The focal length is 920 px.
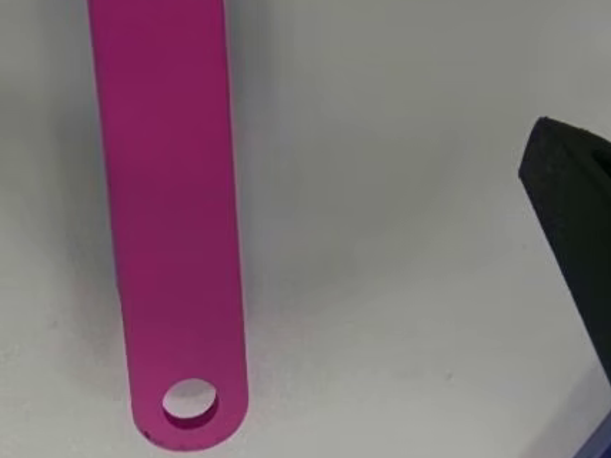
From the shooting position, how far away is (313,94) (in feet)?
0.510

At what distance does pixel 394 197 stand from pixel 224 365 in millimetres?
41

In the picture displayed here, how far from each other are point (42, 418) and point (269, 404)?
0.137 ft

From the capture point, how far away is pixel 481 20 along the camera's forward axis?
0.159 m

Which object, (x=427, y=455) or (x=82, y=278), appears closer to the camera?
(x=82, y=278)

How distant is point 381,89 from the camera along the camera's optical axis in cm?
15.9

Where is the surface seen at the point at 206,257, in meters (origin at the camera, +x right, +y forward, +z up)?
(-0.016, 0.147, -0.005)

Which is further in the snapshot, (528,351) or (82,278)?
(528,351)

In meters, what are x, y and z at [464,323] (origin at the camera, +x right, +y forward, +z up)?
(0.028, 0.179, -0.017)

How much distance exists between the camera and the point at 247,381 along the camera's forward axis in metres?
0.158

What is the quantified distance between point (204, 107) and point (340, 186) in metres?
0.034

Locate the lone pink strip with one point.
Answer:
(150, 53)

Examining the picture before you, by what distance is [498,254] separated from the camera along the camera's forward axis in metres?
0.176

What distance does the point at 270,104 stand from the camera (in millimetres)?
154

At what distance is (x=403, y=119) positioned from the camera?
16.2 cm

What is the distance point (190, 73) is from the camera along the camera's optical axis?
135 mm
